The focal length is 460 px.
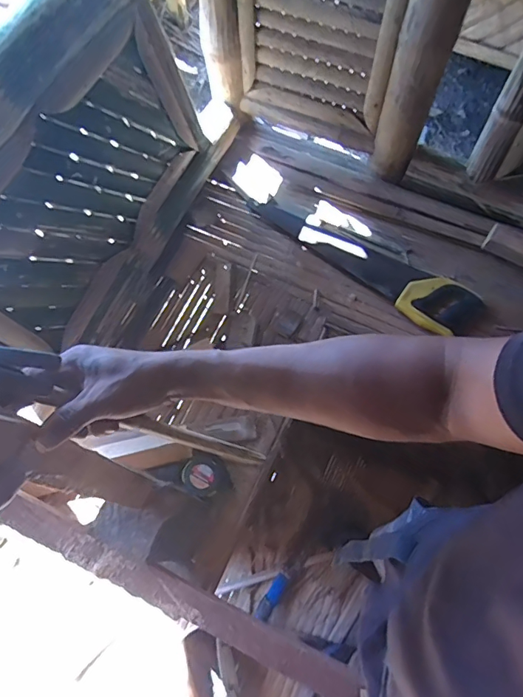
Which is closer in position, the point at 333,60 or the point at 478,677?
the point at 478,677

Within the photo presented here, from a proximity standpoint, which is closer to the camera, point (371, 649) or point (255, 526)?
point (371, 649)

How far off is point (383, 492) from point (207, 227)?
2.922 ft

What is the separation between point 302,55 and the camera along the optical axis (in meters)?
1.059

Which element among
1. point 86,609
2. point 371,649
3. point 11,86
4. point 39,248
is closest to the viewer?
point 371,649

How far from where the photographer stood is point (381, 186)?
3.991ft

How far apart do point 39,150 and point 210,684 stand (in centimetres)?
126.7

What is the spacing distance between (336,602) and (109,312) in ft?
3.208

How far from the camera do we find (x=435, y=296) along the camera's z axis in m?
1.075

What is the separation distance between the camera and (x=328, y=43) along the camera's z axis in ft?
3.305

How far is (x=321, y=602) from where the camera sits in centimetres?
126.2

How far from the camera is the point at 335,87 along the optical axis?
1.084 metres

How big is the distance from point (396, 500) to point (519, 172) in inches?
35.69

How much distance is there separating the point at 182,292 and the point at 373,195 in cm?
56.5

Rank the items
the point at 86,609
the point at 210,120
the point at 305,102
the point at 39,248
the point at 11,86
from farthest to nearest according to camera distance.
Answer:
the point at 86,609
the point at 210,120
the point at 305,102
the point at 39,248
the point at 11,86

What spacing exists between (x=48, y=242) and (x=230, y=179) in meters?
0.566

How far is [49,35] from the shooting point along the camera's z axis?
74.1cm

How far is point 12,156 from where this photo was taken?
733 millimetres

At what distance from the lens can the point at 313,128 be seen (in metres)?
1.202

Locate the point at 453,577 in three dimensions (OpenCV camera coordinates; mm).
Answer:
(150, 178, 360)

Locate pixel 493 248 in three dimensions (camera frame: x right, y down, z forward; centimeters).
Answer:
(55.0, -23.7, 109.6)

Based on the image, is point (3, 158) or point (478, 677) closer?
point (478, 677)

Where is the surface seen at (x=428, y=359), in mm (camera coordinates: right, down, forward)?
(124, 9, 345)
